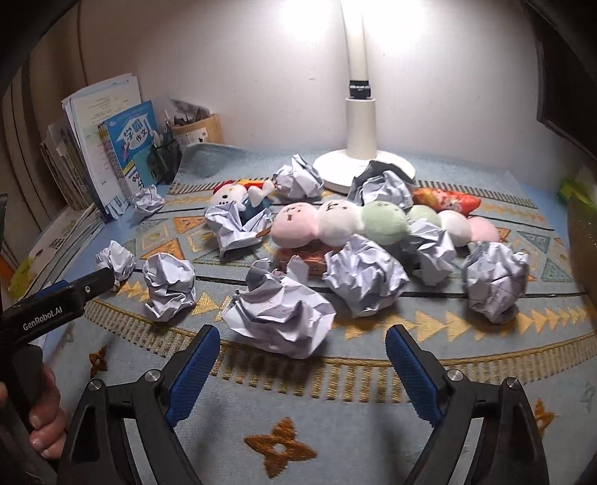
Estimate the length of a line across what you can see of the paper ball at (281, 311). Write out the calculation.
Real size: about 5.1 cm
Opposite edges: (259, 348), (301, 280)
Size in the image = sqrt((301 - 259)^2 + (348 - 280)^2) = 80 px
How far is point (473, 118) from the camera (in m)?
0.27
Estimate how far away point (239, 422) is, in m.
0.12
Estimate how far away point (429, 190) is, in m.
0.20
